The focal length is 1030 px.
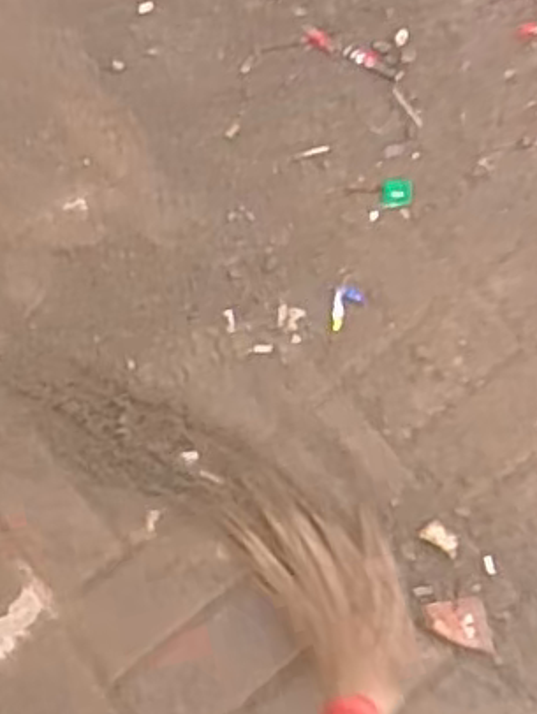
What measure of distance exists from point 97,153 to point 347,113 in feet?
1.150

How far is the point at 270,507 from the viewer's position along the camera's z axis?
1189 mm

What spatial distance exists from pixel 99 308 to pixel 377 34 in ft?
1.888

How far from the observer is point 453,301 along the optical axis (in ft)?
4.343

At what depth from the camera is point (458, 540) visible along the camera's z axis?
3.927ft

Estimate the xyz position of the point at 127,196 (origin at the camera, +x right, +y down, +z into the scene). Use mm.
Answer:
(-190, -218, 1377)

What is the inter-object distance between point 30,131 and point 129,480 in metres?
0.522

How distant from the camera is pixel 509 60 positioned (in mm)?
1459

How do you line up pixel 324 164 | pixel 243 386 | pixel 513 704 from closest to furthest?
pixel 513 704 → pixel 243 386 → pixel 324 164

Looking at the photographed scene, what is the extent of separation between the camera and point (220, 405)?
1.250 metres

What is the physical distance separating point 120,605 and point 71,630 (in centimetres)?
6.2

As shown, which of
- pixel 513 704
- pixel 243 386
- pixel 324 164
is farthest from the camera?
pixel 324 164

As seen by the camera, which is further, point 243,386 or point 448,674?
point 243,386

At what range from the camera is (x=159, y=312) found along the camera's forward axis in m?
1.306

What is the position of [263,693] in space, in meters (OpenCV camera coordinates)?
(-0.006, 0.362, 1.117)

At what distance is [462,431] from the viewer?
1260 mm

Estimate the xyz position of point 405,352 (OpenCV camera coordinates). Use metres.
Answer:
(0.172, -0.006, 1.295)

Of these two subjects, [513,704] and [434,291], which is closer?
[513,704]

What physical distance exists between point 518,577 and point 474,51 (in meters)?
0.751

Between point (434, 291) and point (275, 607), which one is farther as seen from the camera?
point (434, 291)

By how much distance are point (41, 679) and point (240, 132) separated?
29.63 inches

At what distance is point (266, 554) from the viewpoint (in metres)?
1.173

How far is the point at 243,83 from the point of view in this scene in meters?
1.446
